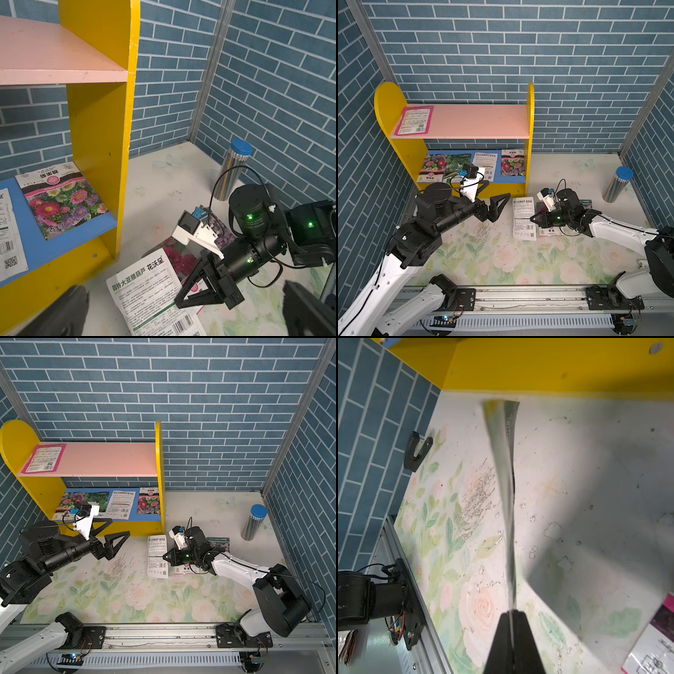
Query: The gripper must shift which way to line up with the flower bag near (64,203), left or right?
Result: left
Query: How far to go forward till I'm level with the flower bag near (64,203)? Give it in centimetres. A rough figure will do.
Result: 27 cm
